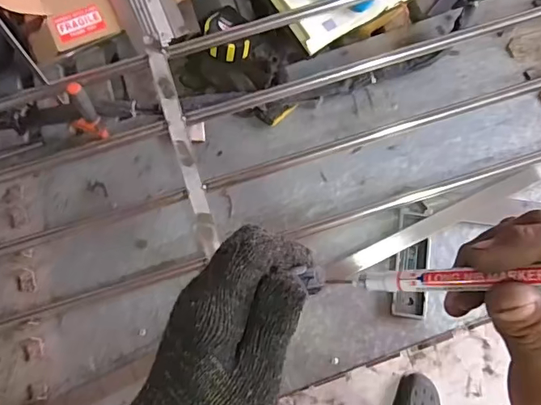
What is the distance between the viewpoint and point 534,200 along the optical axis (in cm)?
66.0

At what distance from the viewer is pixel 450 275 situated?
0.727 feet

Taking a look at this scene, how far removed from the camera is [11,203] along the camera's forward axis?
2.456 ft

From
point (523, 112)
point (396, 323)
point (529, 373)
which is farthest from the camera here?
point (523, 112)

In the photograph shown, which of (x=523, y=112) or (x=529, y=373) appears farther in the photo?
(x=523, y=112)

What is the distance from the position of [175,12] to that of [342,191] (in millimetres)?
409

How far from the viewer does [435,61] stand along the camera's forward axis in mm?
743

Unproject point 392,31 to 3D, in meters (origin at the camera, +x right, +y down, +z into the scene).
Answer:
(0.208, -0.288, 0.778)

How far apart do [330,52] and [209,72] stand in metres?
0.203

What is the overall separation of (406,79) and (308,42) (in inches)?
6.71

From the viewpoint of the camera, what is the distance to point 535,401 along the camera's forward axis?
0.681 ft

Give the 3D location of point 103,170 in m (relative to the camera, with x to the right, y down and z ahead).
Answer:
(-0.261, -0.051, 0.762)

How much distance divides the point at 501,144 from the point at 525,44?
18.7 centimetres

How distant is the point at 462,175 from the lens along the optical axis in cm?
67.7

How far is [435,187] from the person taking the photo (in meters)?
0.672

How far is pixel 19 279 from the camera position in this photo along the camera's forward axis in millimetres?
704

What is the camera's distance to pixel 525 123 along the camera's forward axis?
0.698 metres

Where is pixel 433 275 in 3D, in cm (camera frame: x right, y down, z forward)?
(8.0, 3.5, 22.6)

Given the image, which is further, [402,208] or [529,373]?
[402,208]

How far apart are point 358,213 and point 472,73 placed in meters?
0.300

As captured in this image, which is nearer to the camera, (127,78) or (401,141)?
(401,141)

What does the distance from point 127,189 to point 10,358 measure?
27.9cm

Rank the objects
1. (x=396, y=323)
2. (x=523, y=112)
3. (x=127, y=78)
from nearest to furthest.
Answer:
(x=396, y=323)
(x=523, y=112)
(x=127, y=78)
